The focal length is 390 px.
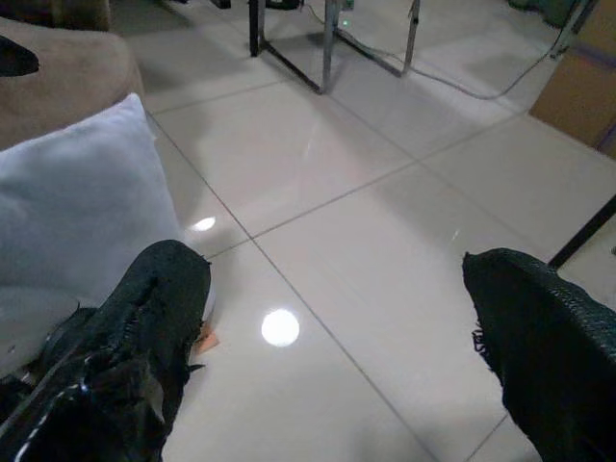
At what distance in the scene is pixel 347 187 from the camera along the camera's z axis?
1025 mm

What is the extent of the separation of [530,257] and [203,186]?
950 mm

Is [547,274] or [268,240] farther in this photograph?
[268,240]

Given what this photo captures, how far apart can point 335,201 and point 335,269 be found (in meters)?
0.208

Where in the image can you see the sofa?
[58, 67]

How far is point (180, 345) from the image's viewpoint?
7.6 centimetres

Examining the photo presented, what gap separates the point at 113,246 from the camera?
44.1cm

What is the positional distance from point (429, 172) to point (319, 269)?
476 millimetres

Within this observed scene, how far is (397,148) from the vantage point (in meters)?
1.166

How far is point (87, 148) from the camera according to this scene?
16.32 inches

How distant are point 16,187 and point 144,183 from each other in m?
0.137

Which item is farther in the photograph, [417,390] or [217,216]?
[217,216]

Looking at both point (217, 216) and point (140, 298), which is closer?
point (140, 298)

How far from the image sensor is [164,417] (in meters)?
0.067

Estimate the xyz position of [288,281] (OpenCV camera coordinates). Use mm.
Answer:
(-41, 116, 819)

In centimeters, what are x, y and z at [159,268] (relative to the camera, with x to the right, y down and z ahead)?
(-3.0, 0.8, 7.9)

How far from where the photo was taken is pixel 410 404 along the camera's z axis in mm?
664

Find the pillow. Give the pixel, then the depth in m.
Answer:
[77,220], 0.405 m

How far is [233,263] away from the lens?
836mm
